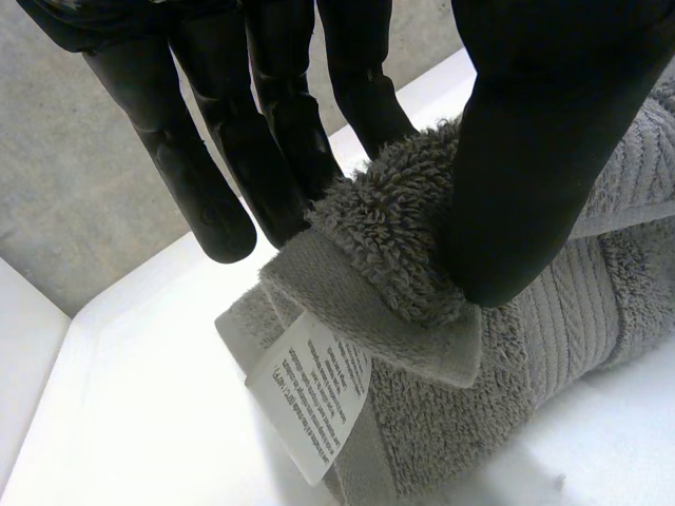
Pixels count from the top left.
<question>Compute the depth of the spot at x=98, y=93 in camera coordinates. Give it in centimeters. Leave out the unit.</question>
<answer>54.8</answer>
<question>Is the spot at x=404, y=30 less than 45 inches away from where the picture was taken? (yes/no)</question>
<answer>Yes</answer>
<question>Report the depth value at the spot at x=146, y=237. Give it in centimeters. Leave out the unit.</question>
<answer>62.7</answer>
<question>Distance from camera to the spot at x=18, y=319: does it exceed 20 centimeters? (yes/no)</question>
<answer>Yes</answer>
